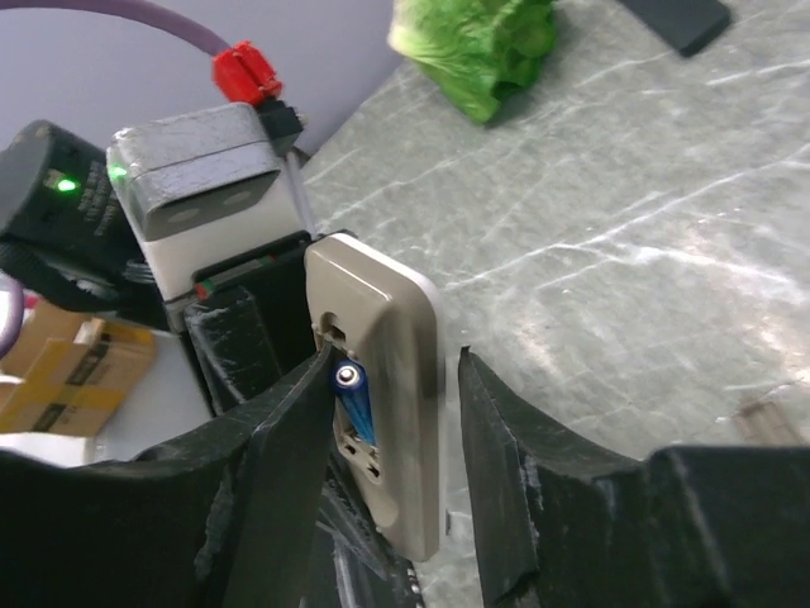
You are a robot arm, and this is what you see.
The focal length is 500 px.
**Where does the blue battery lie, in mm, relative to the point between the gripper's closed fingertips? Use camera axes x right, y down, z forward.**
(-12, 3, -12)

